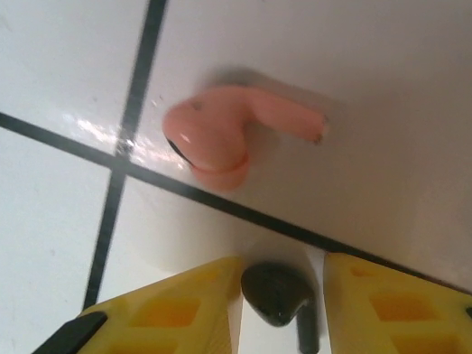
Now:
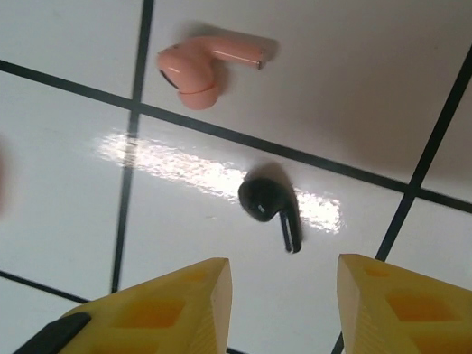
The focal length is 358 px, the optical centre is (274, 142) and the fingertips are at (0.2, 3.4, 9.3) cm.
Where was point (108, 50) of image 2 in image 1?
[83, 83]
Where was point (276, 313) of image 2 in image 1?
out of view
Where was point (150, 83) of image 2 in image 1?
[144, 138]
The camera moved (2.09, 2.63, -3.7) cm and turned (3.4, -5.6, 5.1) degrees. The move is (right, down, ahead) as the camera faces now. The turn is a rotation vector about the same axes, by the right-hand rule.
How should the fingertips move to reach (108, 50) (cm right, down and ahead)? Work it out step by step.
Match in image 1: (83, 83)
Lens distortion: small
With the camera's turn undone = (83, 83) rotated by (-3.4, 5.6, -5.1) degrees = (124, 122)
Parallax in y = 122 − 50 = 72 px
Pixels from centre = 122 − 142 = -20 px
Depth = (focal length × move down − pixels from centre × move ahead) ÷ parallax = (358 × 2.63 − (-20) × (-3.7)) ÷ 72 = (941.54 − 74) ÷ 72 = 867.54 ÷ 72 = 12.0 cm
Right of the camera = (x − centre x) × depth ÷ focal length = (108 − 274) × 12.0 ÷ 358 = -5.6 cm
Down from the camera = (y − centre y) × depth ÷ focal length = (50 − 142) × 12.0 ÷ 358 = -3.1 cm
Offset = (right, down, depth) − fingertips = (-5.6, -3.1, 12.0) − (0.2, 3.4, 9.3) = (-5.8, -6.5, 2.7) cm
Is that point where the fingertips would close? no
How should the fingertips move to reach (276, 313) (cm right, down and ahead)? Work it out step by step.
Match in image 1: out of view, so can't triangulate
Depth by eye ≈ 14.7 cm
Right of the camera = (x − centre x) × depth ÷ focal length = (276 − 274) × 14.7 ÷ 358 = 0.1 cm
Down from the camera = (y − centre y) × depth ÷ focal length = (313 − 142) × 14.7 ÷ 358 = 7.0 cm
Offset = (right, down, depth) − fingertips = (0.1, 7.0, 14.7) − (0.2, 3.4, 9.3) = (-0.1, 3.6, 5.4) cm
Is that point where the fingertips would close? no
